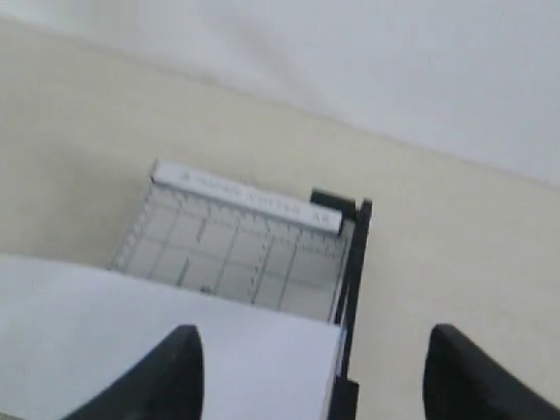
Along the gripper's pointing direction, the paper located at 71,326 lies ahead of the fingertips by 21.5 cm.
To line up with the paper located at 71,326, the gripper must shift left.
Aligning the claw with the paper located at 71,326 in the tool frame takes 17.2 cm left and 12.1 cm down.
